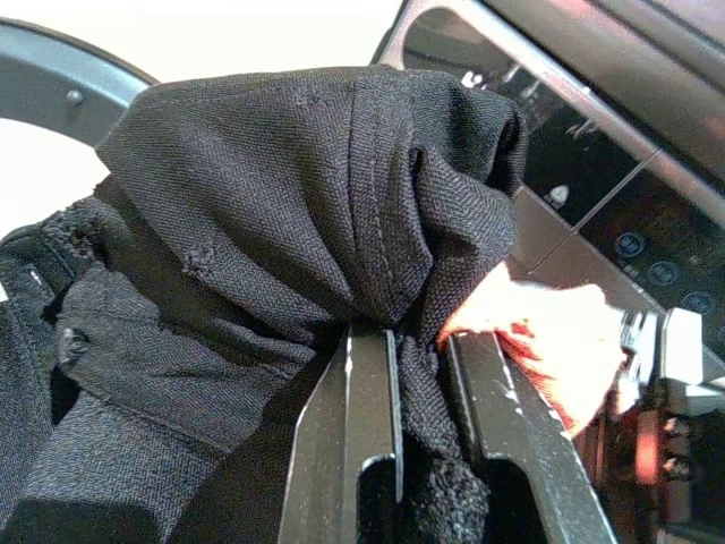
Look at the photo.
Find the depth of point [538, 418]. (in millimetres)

75 mm

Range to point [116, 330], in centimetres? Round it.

12 cm

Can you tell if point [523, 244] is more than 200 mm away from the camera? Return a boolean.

True

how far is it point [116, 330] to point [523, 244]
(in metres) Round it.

0.24 m

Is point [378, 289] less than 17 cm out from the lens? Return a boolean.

True

